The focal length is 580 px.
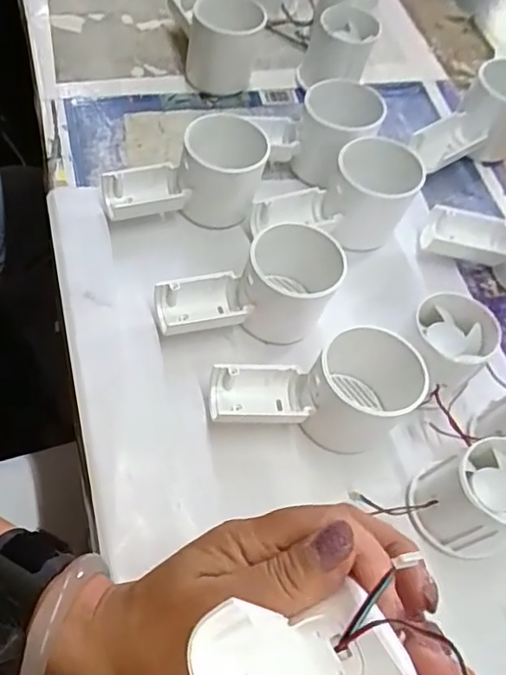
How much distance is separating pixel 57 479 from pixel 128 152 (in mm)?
307

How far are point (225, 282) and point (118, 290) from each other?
0.074m

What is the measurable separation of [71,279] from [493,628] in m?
0.327

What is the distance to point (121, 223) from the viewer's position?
1.415 feet

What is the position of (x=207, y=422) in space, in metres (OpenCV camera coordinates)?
(-0.033, 0.057, 0.359)

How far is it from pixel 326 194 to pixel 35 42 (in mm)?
299

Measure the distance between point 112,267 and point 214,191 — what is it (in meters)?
0.092

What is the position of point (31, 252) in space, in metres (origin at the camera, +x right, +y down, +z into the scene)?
(-0.350, -0.123, 0.865)

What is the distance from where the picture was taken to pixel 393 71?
2.064 ft

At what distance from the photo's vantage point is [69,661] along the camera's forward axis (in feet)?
0.681

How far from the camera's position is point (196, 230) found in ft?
1.481

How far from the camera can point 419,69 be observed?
64.3 cm

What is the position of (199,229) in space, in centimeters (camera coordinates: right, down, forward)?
(-4.8, -7.5, 45.2)

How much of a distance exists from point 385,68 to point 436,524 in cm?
45.0

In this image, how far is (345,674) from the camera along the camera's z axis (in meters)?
0.188

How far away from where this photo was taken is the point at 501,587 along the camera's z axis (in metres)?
0.343

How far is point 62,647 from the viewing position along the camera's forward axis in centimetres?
20.8

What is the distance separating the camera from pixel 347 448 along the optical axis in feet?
1.208
